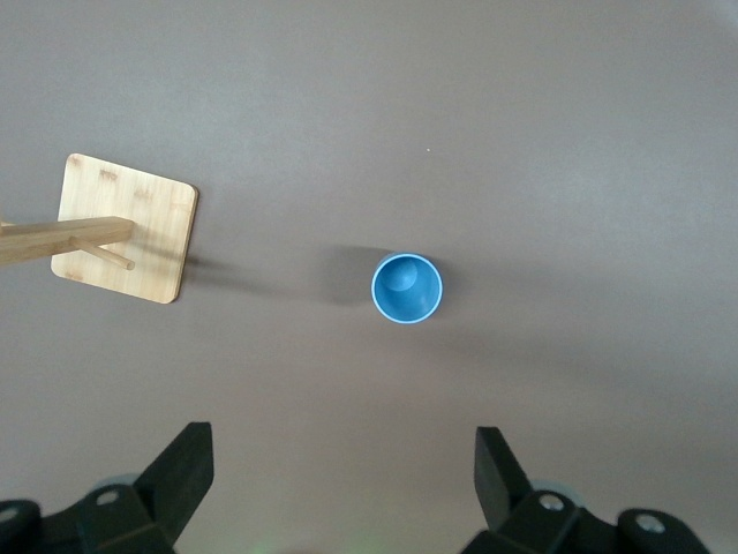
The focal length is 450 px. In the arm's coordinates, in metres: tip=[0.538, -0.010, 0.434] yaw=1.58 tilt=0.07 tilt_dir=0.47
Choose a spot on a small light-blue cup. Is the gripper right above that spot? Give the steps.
Small light-blue cup: pixel (406, 283)
Going straight down, the gripper lands at: (354, 278)
Error right in the image ≈ 0.070 m
Error up in the image ≈ -0.009 m
Image right, in the arm's axes = (cos(yaw), sin(yaw)) = (cos(1.58), sin(1.58)) = (-0.009, 1.000)
Image up, in the arm's axes = (-sin(yaw), cos(yaw)) = (-1.000, -0.009)
Move = error right × image right + error up × image up = 0.070 × (-0.009, 1.000) + (-0.009) × (-1.000, -0.009) = (0.008, 0.070) m
New position = tip + move = (0.538, -0.010) + (0.008, 0.070) = (0.546, 0.060) m
Distance to move = √(0.008² + 0.070²) = 0.070 m
Lined up (within 0.02 m)? 0.070 ≥ 0.02, so no
